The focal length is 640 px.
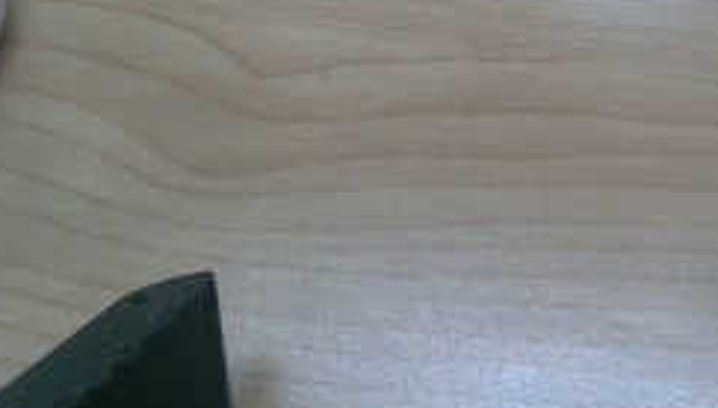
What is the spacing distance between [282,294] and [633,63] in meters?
0.083

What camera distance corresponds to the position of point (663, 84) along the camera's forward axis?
122 millimetres

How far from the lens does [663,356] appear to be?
0.310 feet

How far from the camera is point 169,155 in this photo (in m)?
0.130

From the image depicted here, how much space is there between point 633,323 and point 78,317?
0.303 ft

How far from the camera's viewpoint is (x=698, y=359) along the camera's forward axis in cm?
9.3

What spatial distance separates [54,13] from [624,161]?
126mm

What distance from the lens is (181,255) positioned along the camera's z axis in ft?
0.388

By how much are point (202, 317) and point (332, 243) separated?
37mm

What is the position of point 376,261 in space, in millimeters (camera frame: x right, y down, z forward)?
(3, 10, 112)

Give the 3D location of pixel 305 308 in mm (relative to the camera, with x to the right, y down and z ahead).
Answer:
(-8, 18, 109)

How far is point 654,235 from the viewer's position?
0.106 meters

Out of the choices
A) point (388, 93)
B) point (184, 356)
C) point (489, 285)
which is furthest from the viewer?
point (388, 93)

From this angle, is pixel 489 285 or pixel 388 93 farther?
pixel 388 93

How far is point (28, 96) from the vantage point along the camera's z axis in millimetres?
144

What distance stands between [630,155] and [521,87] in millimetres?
26

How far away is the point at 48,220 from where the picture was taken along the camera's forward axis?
0.127 metres

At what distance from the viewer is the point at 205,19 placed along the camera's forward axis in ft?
0.488

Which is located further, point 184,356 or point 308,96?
point 308,96

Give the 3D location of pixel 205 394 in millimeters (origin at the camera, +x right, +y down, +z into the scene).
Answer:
(-19, 24, 82)

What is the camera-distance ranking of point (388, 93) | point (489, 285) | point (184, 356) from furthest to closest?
point (388, 93) > point (489, 285) > point (184, 356)

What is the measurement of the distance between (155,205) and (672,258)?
0.305 feet

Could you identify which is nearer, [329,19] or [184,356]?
[184,356]
